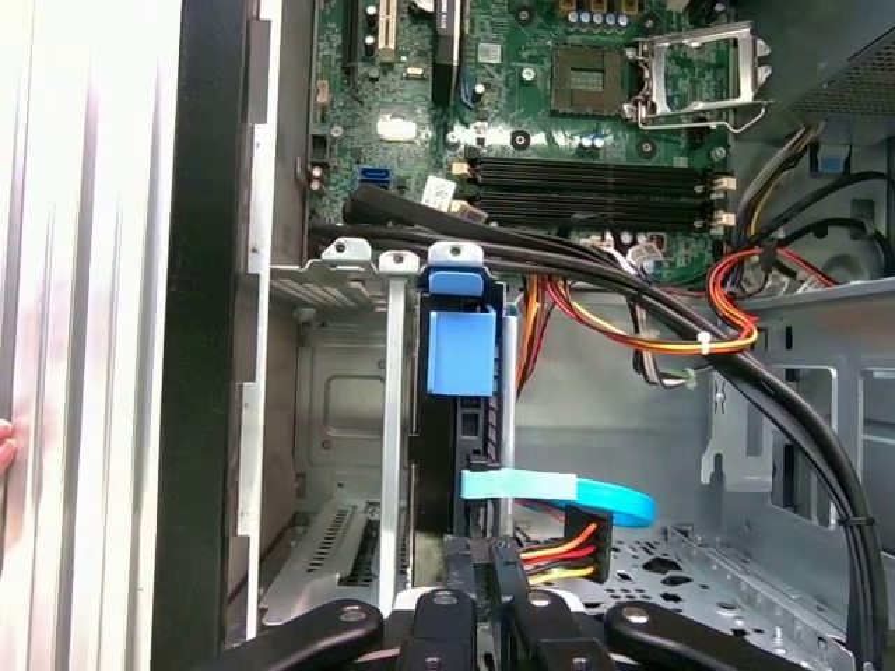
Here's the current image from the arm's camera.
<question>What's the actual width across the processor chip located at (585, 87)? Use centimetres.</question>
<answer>4.0</answer>
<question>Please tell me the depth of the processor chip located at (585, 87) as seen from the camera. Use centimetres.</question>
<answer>32.1</answer>
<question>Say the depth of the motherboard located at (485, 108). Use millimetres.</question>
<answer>318</answer>
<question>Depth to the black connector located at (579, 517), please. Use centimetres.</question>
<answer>18.3</answer>
